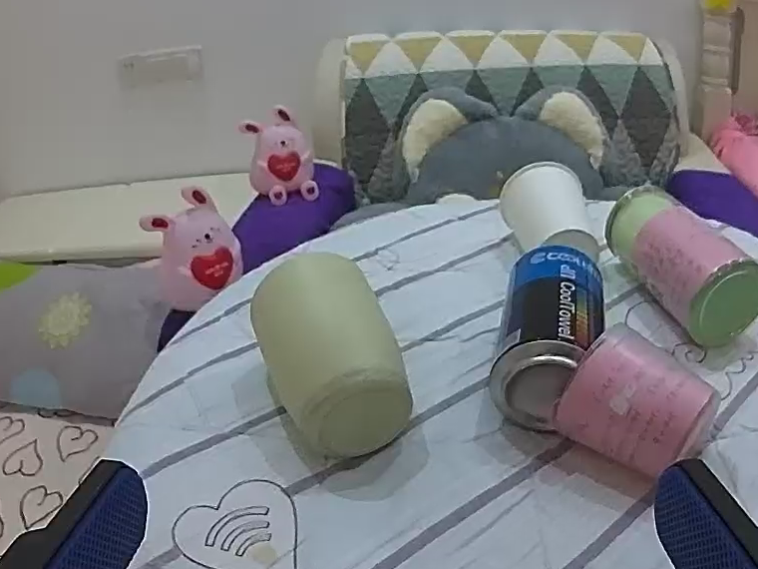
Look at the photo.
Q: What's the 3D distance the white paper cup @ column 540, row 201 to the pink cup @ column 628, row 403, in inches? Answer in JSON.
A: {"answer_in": 9}
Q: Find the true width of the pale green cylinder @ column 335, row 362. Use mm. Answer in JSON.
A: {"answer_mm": 71}
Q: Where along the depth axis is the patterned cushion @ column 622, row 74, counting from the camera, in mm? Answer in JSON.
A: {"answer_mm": 1090}
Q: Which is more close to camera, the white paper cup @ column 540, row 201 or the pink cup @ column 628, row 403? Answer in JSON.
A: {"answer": "pink cup"}
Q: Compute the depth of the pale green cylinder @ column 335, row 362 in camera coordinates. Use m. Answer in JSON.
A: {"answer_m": 0.30}
